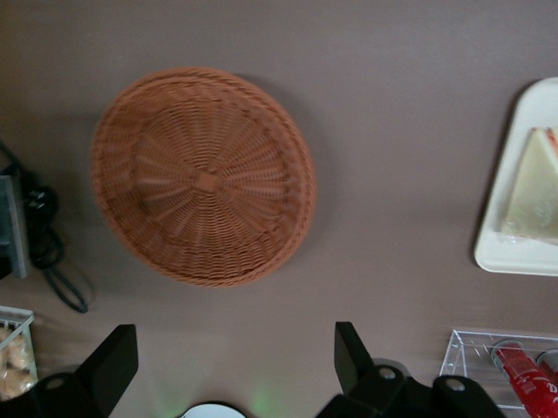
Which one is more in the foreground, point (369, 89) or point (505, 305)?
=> point (369, 89)
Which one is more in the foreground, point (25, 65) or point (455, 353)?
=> point (25, 65)
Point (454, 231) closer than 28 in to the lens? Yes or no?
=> yes
